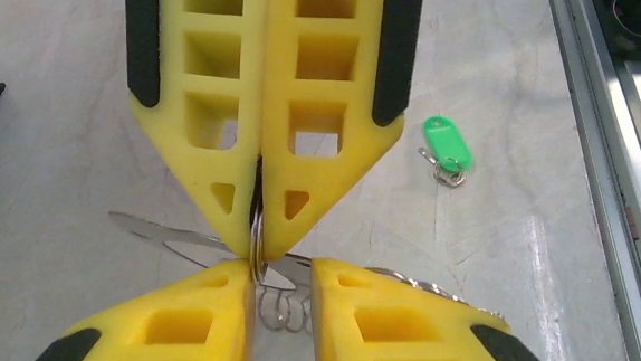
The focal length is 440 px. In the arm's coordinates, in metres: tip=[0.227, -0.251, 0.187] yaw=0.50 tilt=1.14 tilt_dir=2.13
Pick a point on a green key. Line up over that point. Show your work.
Green key: pixel (445, 146)
Going straight down, the gripper lands at: (283, 283)
Error right in the image ≈ 0.092 m
Error up in the image ≈ 0.140 m
Image right, in the arm's axes = (cos(yaw), sin(yaw)) = (cos(0.50), sin(0.50)) = (0.878, 0.479)
Image up, in the arm's axes = (-sin(yaw), cos(yaw)) = (-0.479, 0.878)
Move = error right · image right + error up · image up = 0.092 · (0.878, 0.479) + 0.140 · (-0.479, 0.878) = (0.014, 0.167) m
New position = tip + move = (0.227, -0.251) + (0.014, 0.167) = (0.241, -0.084) m
Distance to move = √(0.014² + 0.167²) = 0.168 m
Already lined up (within 0.02 m)? 0.168 ≥ 0.02, so no
